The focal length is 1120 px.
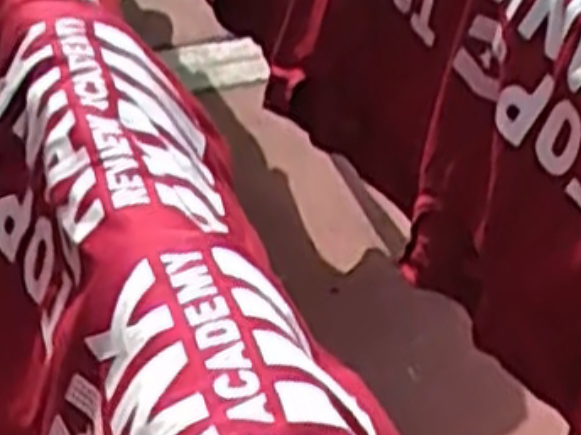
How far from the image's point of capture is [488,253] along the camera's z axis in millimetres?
1028

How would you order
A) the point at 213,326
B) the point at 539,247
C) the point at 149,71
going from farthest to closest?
the point at 539,247 > the point at 149,71 > the point at 213,326

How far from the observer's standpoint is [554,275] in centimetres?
95.5

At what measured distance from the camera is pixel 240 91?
2.01 metres

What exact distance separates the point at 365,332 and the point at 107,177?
95.0 cm

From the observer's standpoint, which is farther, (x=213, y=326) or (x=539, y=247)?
(x=539, y=247)

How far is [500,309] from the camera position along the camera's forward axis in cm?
102.6

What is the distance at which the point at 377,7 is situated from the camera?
120.2 centimetres

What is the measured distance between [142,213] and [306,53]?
0.63 m

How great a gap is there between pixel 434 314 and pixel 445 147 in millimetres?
530

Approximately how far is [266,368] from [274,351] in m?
0.02

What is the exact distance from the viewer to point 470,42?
1030 millimetres

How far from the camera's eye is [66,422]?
26.71 inches

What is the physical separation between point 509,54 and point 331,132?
377mm

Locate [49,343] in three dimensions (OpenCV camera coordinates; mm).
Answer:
(-164, 86, 761)

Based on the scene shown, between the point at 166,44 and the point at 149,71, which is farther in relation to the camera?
the point at 166,44

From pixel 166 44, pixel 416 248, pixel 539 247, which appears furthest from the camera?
pixel 166 44

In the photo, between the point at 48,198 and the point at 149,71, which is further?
the point at 149,71

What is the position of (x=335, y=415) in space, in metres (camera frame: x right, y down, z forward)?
(0.024, 0.105, 0.596)

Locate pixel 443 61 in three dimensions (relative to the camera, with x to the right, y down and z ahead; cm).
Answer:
(14.8, -15.1, 108.5)

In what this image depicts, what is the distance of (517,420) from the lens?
1.46 m

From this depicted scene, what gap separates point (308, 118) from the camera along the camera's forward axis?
1300mm

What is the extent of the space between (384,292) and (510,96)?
0.70 m
